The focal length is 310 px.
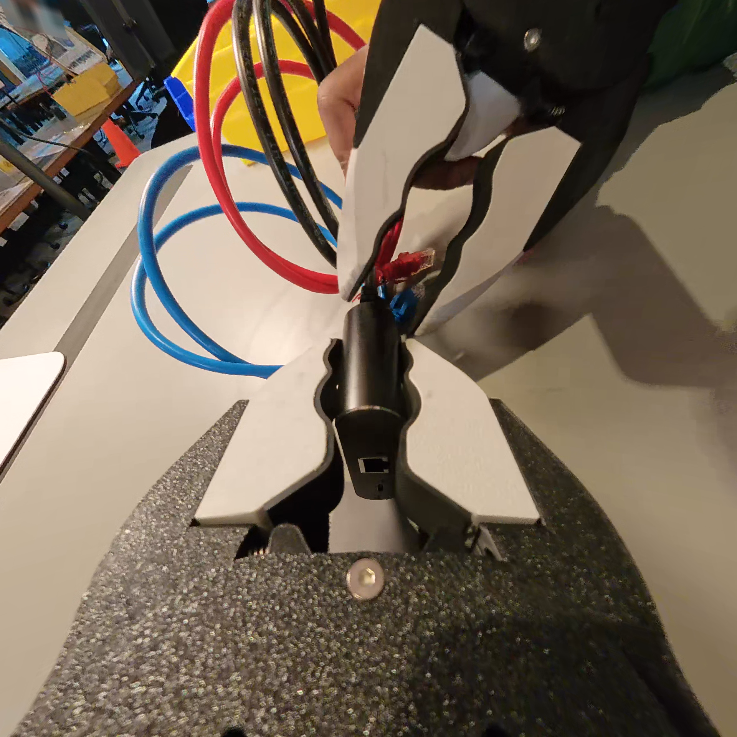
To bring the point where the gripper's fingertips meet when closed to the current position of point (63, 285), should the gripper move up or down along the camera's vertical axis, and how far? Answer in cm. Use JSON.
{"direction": "up", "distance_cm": 9.7}

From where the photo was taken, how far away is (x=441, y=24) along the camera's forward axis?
0.101 metres

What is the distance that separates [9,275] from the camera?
1271 mm

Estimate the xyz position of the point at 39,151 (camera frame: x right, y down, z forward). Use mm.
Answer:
(-1656, -1090, 1556)

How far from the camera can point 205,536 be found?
59mm

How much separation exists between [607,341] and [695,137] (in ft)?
0.568

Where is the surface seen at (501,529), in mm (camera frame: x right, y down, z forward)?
(26, 32, 61)

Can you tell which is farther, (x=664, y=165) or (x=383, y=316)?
(x=664, y=165)

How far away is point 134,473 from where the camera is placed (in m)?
0.213

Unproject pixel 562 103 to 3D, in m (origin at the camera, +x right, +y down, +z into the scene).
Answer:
(0.071, -0.098, 0.114)

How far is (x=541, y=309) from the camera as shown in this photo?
0.588ft

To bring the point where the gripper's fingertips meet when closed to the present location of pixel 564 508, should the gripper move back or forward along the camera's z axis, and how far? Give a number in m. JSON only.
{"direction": "back", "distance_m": 0.080}

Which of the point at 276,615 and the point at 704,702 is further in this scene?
the point at 704,702

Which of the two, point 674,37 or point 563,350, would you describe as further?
point 674,37

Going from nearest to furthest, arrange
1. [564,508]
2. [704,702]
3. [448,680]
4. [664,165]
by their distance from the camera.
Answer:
1. [448,680]
2. [564,508]
3. [704,702]
4. [664,165]

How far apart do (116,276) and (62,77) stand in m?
4.669

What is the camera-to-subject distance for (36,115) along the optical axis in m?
3.406

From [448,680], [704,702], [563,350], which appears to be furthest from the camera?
[563,350]

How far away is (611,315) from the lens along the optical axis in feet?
0.542

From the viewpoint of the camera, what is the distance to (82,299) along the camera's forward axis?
365 millimetres

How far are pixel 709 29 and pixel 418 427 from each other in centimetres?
34.4

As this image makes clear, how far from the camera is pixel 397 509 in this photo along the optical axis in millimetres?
151

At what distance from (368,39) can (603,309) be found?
33.4 centimetres

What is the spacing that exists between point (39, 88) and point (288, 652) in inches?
218.65

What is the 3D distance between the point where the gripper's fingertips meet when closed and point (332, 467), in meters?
0.078

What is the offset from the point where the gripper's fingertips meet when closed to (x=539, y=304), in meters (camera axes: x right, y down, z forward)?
(0.101, -0.027, 0.038)

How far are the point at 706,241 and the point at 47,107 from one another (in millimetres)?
5505
